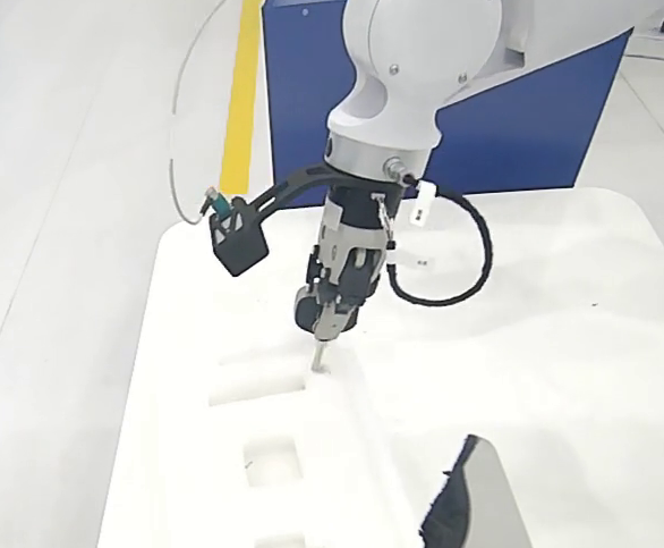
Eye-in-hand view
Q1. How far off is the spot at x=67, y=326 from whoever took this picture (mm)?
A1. 1431

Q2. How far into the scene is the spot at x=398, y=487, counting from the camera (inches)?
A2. 17.5

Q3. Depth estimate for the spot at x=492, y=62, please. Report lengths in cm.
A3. 41.6

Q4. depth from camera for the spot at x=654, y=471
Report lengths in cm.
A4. 51.2

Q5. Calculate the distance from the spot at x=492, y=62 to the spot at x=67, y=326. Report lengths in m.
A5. 1.333

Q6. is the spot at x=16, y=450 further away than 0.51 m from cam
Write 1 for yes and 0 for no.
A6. 1

